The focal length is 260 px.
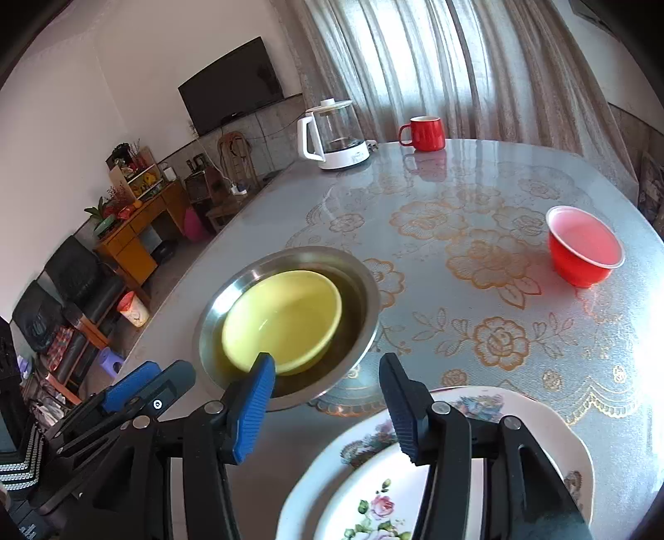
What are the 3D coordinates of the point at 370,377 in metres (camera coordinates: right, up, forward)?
(0.037, -0.072, 0.200)

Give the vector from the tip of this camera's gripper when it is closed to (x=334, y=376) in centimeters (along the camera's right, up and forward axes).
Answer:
(0.4, -1.8, 2.8)

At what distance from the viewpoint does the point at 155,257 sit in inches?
97.62

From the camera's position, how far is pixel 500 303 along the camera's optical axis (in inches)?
8.24

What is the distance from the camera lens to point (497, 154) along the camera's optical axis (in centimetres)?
46.0

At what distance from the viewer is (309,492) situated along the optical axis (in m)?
0.115

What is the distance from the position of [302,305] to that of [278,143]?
2.065 metres

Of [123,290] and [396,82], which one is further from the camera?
[123,290]

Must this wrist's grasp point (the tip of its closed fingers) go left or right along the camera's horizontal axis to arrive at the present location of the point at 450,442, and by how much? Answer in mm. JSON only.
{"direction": "right", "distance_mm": 35}

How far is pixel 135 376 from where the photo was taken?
0.144 metres

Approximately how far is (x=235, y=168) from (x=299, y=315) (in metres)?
2.274

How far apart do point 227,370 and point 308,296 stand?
106 millimetres

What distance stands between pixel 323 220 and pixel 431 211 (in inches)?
6.92

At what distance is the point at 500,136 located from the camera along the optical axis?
1.165m

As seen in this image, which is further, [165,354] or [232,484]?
[165,354]

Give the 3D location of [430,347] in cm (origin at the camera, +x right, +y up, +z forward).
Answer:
(9.0, -4.9, 20.3)

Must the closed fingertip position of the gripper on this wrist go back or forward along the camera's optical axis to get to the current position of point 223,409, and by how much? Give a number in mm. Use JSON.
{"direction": "back", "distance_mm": 54}

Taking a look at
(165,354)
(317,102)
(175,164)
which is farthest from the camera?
(175,164)

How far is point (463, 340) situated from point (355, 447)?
0.132 metres

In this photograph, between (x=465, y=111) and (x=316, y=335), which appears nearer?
(x=316, y=335)

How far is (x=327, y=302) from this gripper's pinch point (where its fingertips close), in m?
0.103

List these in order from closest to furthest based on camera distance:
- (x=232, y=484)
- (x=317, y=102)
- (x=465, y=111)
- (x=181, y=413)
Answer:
(x=232, y=484) < (x=181, y=413) < (x=465, y=111) < (x=317, y=102)

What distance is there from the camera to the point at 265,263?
0.270 m

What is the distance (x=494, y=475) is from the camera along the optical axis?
0.050 meters

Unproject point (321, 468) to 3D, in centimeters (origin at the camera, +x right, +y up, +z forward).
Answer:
(-0.3, -10.5, 12.4)

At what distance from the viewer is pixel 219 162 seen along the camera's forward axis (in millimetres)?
2068

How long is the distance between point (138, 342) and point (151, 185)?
300.7cm
